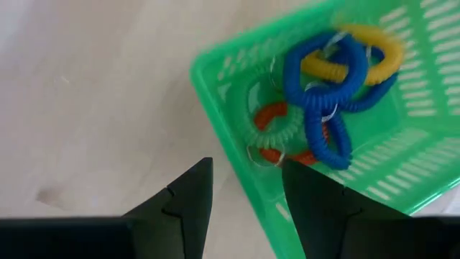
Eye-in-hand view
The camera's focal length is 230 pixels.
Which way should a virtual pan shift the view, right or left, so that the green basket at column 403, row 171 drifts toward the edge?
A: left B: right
A
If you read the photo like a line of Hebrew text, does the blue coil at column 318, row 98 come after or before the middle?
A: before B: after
A
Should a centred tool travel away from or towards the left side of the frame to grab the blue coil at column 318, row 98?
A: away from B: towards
A
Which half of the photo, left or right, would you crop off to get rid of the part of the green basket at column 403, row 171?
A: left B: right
B
